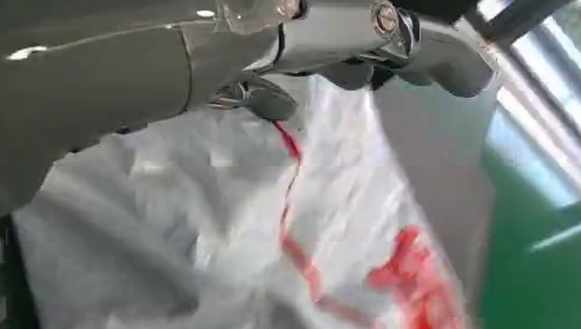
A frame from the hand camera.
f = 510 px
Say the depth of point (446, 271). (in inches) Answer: Somewhere near 12.1 inches.
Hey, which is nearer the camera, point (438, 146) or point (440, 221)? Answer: That would be point (440, 221).
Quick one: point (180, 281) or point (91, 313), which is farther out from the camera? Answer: My answer is point (180, 281).
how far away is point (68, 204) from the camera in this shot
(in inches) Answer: I'd say 7.4 inches.
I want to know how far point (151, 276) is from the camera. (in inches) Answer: 7.4 inches.
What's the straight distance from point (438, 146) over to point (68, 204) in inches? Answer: I get 12.4 inches.
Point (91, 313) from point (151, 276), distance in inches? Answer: Around 1.0 inches, point to point.
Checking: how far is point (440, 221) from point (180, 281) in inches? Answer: About 8.4 inches.
